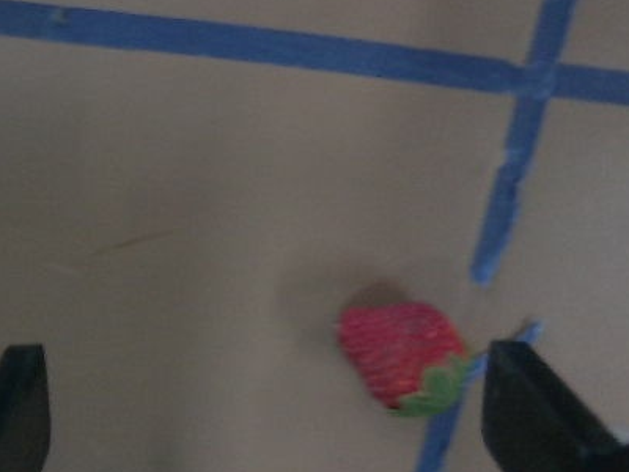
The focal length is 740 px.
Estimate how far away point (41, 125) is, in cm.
21.2
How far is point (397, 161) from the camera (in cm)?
21.8
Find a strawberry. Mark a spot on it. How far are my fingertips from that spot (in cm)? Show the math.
Where the fingertips would meet: pixel (263, 366), depth: about 15.9 cm
Strawberry: pixel (406, 348), depth: about 22.9 cm
Ahead = object depth - fingertip depth = 22.9 - 15.9 = 7.0 cm
Right of the fingertips: about 4.9 cm
Down from the fingertips: about 1.1 cm
Total distance = sqrt(ahead^2 + right^2 + down^2) = sqrt(7.0^2 + 4.9^2 + 1.1^2) = 8.6 cm
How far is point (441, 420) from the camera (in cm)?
24.3
